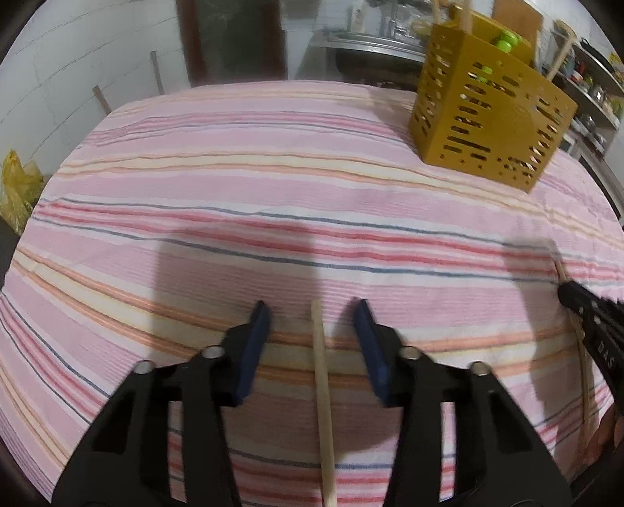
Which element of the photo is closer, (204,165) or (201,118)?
(204,165)

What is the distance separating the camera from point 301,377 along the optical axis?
102mm

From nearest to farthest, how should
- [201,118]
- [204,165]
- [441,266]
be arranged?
[441,266]
[204,165]
[201,118]

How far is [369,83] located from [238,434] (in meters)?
1.098

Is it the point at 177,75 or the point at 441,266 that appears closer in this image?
the point at 441,266

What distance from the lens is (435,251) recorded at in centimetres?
13.9

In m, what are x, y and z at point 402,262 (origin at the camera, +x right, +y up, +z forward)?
(0.053, -0.005, 0.136)

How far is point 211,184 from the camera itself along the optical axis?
0.165m

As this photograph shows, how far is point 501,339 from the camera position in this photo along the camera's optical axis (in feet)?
0.348

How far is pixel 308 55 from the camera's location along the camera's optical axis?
3.415 feet

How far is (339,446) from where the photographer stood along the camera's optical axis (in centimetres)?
8.4

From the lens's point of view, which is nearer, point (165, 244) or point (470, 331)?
point (470, 331)

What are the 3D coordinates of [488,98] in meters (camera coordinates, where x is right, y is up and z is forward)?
(0.142, 0.123, 0.125)

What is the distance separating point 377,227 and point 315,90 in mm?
227

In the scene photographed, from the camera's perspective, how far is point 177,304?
0.386ft

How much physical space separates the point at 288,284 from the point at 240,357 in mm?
57

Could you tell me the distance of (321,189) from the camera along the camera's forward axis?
0.539ft

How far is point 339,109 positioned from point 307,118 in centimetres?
4.2

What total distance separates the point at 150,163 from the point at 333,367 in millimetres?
227

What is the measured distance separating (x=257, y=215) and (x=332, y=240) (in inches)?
1.99

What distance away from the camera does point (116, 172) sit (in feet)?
0.582

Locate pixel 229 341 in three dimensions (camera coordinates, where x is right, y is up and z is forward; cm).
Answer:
(-3.1, -3.3, 8.3)

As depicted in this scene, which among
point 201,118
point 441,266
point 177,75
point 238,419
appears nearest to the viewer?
point 238,419
